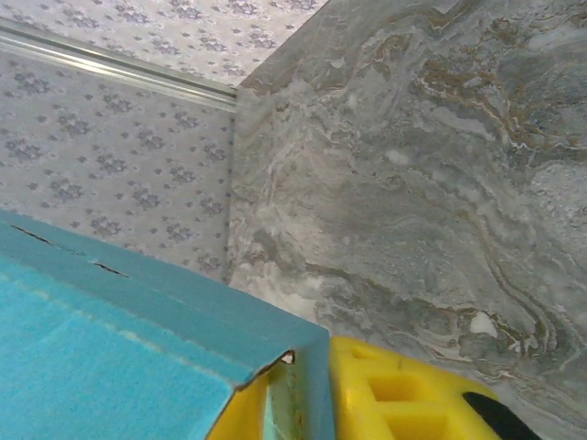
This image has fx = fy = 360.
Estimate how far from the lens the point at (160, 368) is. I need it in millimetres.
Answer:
66 mm.
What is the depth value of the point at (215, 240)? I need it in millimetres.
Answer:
Roughly 746 mm from the viewpoint.
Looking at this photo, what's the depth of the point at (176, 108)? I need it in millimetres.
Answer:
The depth is 728 mm.
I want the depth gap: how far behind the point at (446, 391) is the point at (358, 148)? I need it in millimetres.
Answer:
Roughly 361 mm.
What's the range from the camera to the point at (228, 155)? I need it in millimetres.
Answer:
Its depth is about 780 mm.
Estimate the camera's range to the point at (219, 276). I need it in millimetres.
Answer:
That's 743 mm.
